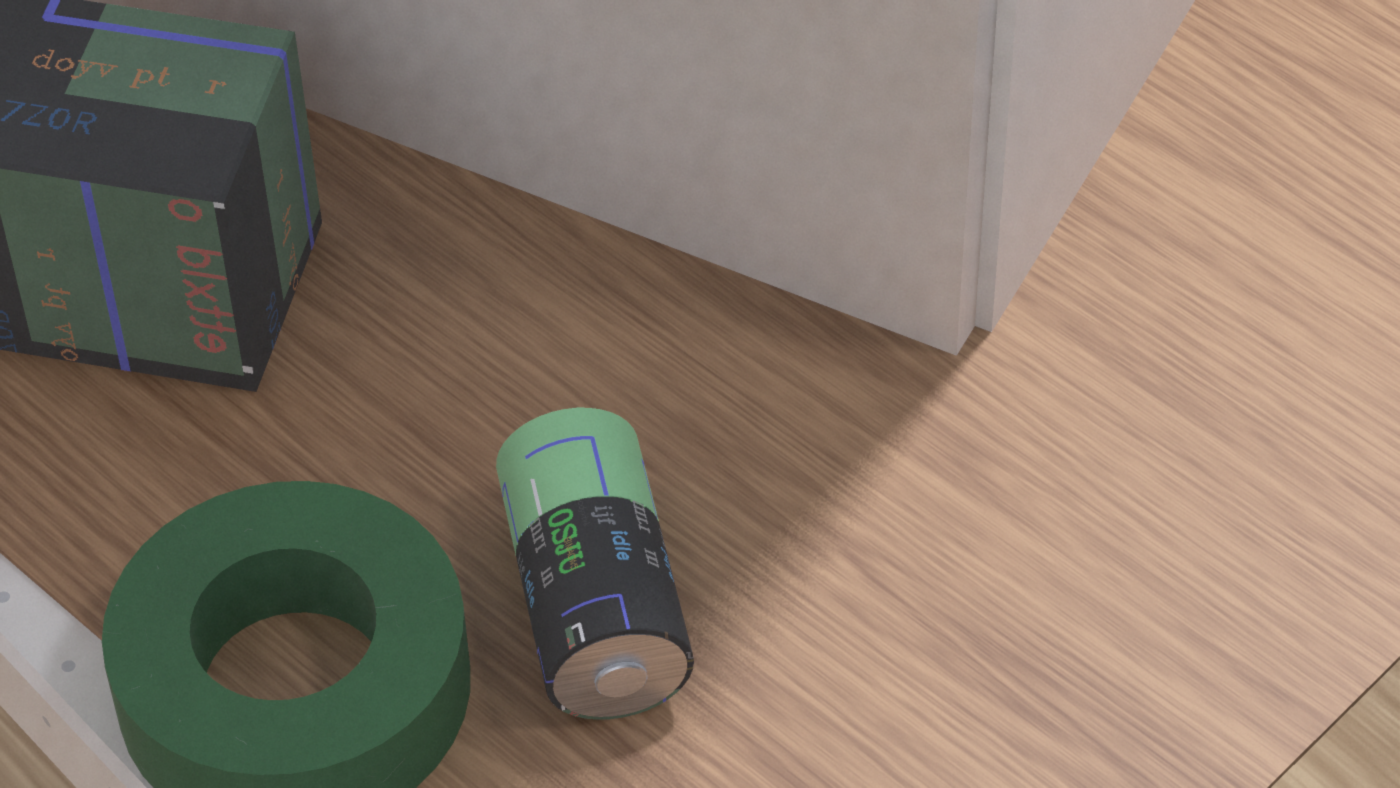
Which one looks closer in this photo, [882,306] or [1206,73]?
[882,306]

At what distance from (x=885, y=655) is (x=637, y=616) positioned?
0.167 ft

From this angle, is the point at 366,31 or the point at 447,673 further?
the point at 366,31

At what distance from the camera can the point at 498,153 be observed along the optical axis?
0.693 meters

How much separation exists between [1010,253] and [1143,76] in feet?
0.221

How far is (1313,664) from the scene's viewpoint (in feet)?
2.044

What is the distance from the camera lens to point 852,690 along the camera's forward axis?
24.44 inches

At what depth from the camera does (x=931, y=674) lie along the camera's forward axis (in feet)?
2.043

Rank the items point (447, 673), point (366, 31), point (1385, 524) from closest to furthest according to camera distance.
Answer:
point (447, 673) < point (1385, 524) < point (366, 31)

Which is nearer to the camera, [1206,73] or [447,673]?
[447,673]

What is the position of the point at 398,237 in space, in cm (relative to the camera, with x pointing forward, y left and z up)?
(69.0, 5.9, 3.0)

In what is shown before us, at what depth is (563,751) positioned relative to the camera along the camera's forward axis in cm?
61.4

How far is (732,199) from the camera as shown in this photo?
0.668 metres

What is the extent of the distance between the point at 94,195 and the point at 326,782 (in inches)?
4.58

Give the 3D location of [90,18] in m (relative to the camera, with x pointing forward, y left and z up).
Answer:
(0.653, 0.112, 0.069)

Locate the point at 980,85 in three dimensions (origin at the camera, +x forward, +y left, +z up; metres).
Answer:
(0.617, -0.049, 0.054)

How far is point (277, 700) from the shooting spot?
598 millimetres

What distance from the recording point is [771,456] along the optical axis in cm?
65.4

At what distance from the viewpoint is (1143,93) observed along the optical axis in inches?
28.03

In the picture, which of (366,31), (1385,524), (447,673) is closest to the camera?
(447,673)

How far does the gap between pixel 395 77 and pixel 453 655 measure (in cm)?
13.9

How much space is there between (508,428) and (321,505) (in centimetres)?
4.9

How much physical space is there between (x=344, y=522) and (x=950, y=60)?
133 millimetres
